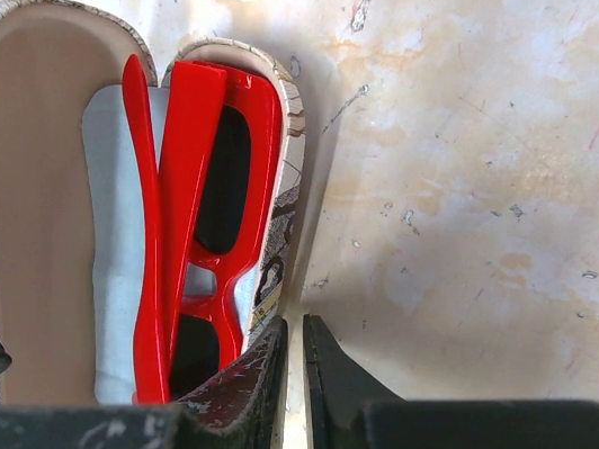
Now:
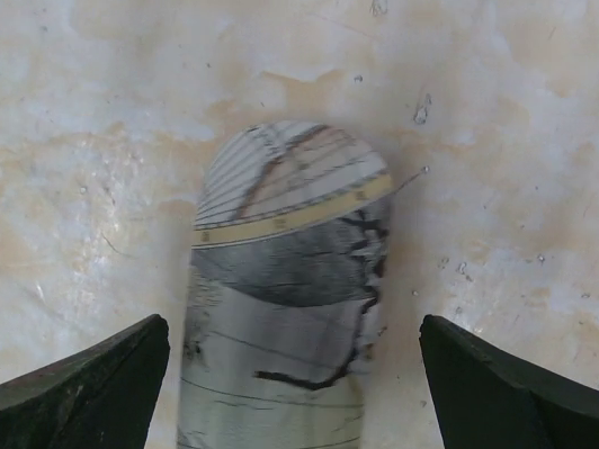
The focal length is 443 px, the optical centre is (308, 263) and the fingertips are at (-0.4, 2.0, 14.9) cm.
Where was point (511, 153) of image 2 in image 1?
[473, 55]
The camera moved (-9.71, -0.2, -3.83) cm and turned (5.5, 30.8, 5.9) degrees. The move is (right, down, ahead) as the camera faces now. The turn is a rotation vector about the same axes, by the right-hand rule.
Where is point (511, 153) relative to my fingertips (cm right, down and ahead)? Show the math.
In image 1: (473, 55)
Lens distortion: small
With the camera's turn undone = (473, 55) rotated by (-5.5, -30.8, -5.9) degrees = (207, 109)
Shift in x = 207 − 511 = -304 px
Pixels from centre = 207 − 308 = -101 px
Depth = (focal length × move right − pixels from centre × move ahead) ÷ shift = (443 × (-9.71) − (-101) × (-3.83)) ÷ (-304) = (-4301.53 − 386.83) ÷ (-304) = -4688.36 ÷ (-304) = 15.4 cm
Right of the camera = (x − centre x) × depth ÷ focal length = (511 − 308) × 15.4 ÷ 443 = 7.1 cm
Down from the camera = (y − centre y) × depth ÷ focal length = (153 − 263) × 15.4 ÷ 443 = -3.8 cm
Offset = (right, down, depth) − fingertips = (7.1, -3.8, 15.4) − (-0.4, 2.0, 14.9) = (7.5, -5.8, 0.5) cm
Between the fingers? no
